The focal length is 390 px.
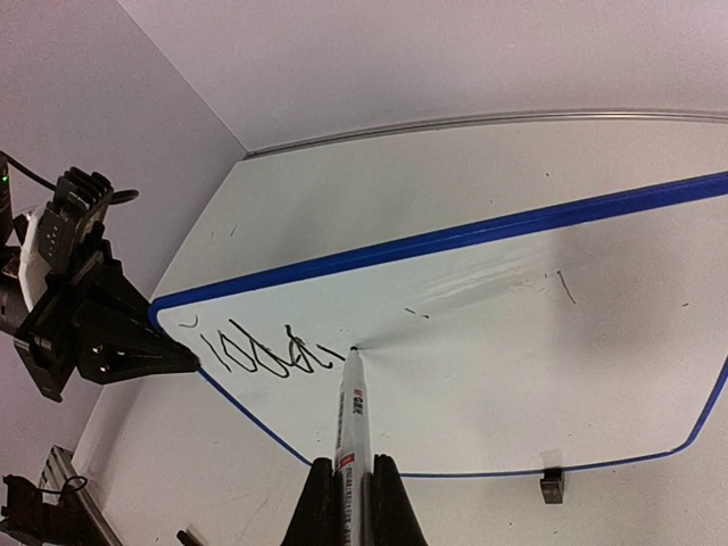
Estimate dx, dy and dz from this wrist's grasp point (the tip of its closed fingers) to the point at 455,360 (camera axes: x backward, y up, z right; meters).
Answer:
(-0.076, 0.013, 0.043)

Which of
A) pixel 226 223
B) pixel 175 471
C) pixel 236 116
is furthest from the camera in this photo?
pixel 236 116

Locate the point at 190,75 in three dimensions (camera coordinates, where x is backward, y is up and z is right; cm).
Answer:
(-68.5, 40.9, -33.5)

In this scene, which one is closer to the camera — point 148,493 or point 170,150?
point 148,493

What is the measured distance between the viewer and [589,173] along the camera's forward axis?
36.7 centimetres

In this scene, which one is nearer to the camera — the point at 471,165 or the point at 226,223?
the point at 471,165

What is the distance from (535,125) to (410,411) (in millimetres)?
417

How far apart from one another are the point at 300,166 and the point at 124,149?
347 millimetres

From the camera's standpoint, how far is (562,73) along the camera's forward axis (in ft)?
1.352

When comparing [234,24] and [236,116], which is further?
[236,116]

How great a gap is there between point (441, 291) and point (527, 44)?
1.426ft

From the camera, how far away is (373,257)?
0.465 ft

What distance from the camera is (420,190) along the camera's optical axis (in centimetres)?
48.1

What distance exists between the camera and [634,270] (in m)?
0.116

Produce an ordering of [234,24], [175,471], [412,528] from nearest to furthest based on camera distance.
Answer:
[412,528], [175,471], [234,24]

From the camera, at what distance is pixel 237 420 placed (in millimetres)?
416

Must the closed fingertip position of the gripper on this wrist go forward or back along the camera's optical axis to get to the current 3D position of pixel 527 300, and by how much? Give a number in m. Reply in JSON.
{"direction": "forward", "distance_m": 0.044}

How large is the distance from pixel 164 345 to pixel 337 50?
0.505m

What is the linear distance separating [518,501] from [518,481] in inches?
0.60

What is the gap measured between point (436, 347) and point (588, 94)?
1.510ft

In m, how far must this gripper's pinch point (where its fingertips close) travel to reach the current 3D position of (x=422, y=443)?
0.156

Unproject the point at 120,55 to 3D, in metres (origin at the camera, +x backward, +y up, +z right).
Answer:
(-0.580, 0.424, -0.451)

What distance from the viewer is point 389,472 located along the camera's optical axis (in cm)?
8.6

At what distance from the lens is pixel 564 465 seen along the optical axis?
22.5 centimetres

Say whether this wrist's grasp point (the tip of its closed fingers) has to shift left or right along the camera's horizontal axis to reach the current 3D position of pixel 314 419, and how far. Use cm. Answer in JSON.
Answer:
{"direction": "left", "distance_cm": 2.8}

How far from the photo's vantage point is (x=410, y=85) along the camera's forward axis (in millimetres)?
540

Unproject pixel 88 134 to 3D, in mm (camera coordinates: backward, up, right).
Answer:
(-565, 254, -481)
